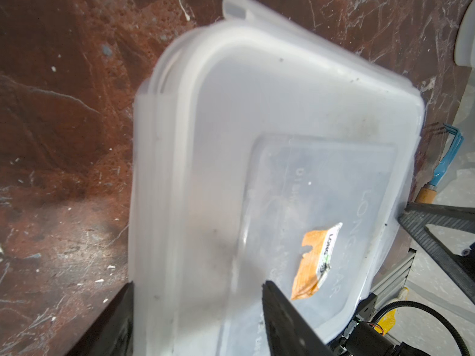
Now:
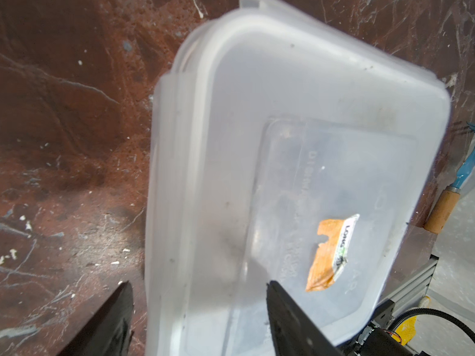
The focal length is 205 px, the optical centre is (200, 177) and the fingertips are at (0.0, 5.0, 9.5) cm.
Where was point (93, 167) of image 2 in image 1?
[72, 182]
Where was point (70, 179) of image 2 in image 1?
[46, 195]
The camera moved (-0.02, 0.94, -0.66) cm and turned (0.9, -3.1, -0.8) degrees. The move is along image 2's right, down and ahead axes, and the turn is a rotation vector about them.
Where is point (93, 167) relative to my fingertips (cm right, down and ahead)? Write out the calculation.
In image 1: (72, 182)
Lens distortion: small
Corrected for the turn = (72, 182) rotated by (-0.9, 3.1, 0.8) degrees = (87, 183)
Parallax in y = 183 - 167 = 16 px
Pixels from centre = 183 - 177 = 6 px
Depth = (focal length · move down - pixels from centre · move ahead) / parallax = (205 · 0.94 - 6 · (-0.66)) / 16 = (192.7 - (-3.96)) / 16 = 196.66 / 16 = 12.3 cm
Right of the camera = (x - centre x) · depth / focal length = (93 - 200) · 12.3 / 205 = -6.4 cm
Down from the camera = (y - centre y) · depth / focal length = (167 - 177) · 12.3 / 205 = -0.6 cm
From the fingertips = (right, down, depth) - fingertips = (-6.4, -0.6, 12.3) - (0.0, 5.0, 9.5) = (-6.4, -5.6, 2.8) cm
Between the fingers? no
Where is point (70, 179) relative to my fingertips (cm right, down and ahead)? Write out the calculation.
In image 1: (46, 195)
Lens distortion: small
Corrected for the turn = (46, 195) rotated by (-0.9, 3.1, 0.8) degrees = (62, 196)
Parallax in y = 196 - 179 = 17 px
Pixels from centre = 196 - 177 = 19 px
Depth = (focal length · move down - pixels from centre · move ahead) / parallax = (205 · 0.94 - 19 · (-0.66)) / 17 = (192.7 - (-12.54)) / 17 = 205.24 / 17 = 12.1 cm
Right of the camera = (x - centre x) · depth / focal length = (70 - 200) · 12.1 / 205 = -7.7 cm
Down from the camera = (y - centre y) · depth / focal length = (179 - 177) · 12.1 / 205 = 0.1 cm
From the fingertips = (right, down, depth) - fingertips = (-7.7, 0.1, 12.1) - (0.0, 5.0, 9.5) = (-7.7, -4.9, 2.6) cm
Between the fingers? no
